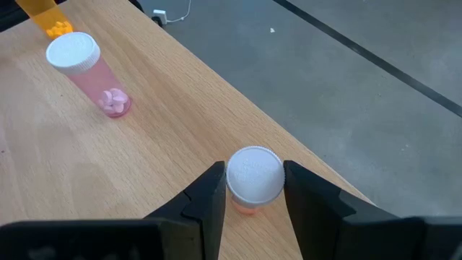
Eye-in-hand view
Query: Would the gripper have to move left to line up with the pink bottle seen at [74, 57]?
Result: Yes.
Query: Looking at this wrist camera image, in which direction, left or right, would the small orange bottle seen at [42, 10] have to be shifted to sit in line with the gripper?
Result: Right.
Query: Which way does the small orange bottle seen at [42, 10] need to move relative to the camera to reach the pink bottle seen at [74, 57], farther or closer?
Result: Closer.
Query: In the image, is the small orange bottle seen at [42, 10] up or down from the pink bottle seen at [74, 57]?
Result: Up.
